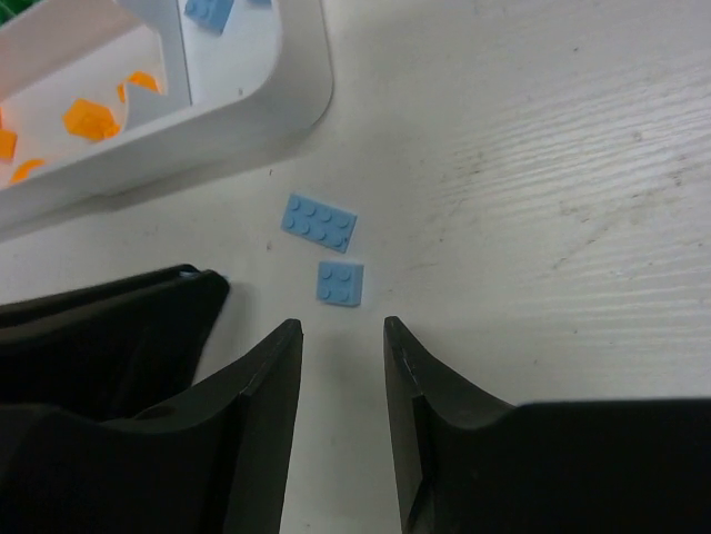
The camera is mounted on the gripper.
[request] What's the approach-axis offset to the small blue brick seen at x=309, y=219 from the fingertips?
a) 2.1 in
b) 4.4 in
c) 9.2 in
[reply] a)
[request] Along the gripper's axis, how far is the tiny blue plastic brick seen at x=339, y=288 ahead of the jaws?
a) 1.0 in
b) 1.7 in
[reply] a)
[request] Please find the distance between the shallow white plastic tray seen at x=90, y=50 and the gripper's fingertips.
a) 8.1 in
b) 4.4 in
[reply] a)
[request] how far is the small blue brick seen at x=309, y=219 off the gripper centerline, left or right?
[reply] 0.6 in left
